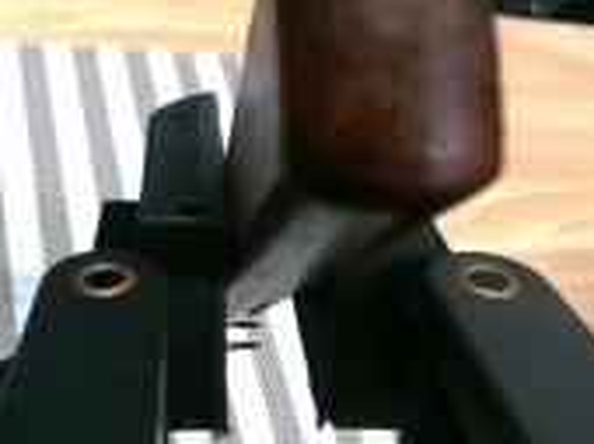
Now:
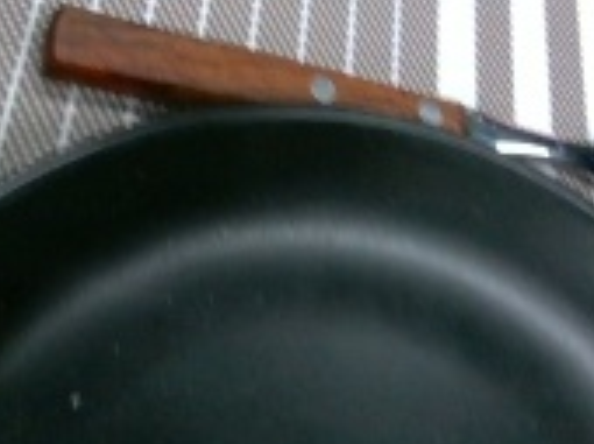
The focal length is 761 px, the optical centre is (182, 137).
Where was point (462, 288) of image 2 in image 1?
out of view
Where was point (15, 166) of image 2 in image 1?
out of view
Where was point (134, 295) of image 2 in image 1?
out of view
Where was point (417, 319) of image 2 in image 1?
out of view
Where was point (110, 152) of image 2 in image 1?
out of view
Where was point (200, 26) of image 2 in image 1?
out of view
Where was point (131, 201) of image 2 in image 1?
out of view
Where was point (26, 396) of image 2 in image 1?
out of view
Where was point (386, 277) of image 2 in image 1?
out of view
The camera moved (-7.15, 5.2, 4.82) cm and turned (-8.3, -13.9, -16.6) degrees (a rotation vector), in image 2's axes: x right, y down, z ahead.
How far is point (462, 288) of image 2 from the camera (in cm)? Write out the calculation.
Match in image 1: out of view, so can't triangulate
Depth ~ 16.2 cm
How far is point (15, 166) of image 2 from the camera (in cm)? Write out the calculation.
Match in image 1: out of view, so can't triangulate
Depth ~ 15.8 cm
